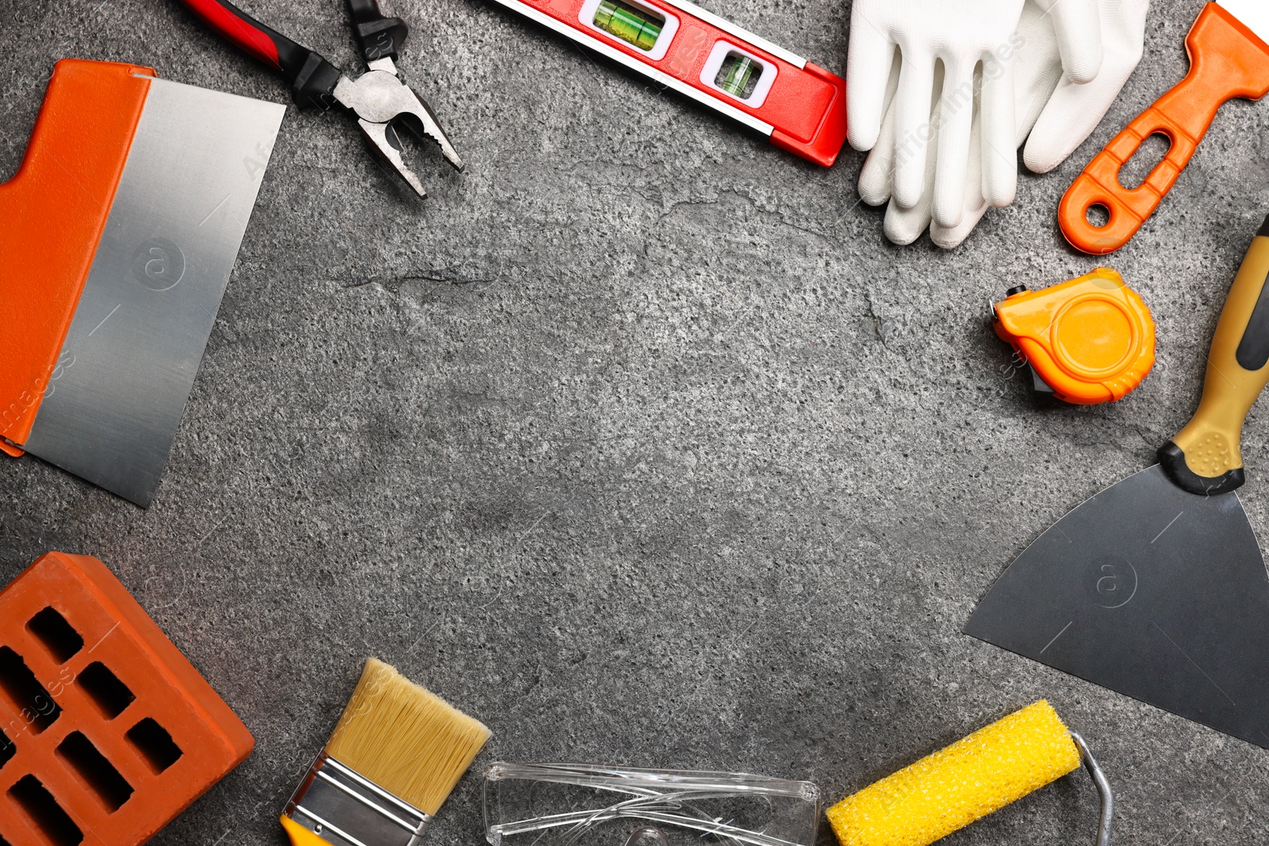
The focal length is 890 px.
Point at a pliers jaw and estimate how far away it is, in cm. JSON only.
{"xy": [392, 114], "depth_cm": 34.7}
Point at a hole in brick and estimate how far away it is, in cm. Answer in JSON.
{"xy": [95, 770], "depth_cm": 34.2}
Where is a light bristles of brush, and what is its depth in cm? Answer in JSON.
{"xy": [405, 738], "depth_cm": 34.2}
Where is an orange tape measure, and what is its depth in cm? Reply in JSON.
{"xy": [1082, 336], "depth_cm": 34.1}
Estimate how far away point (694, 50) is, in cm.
35.1
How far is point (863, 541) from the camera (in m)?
0.359
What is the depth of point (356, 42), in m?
0.361
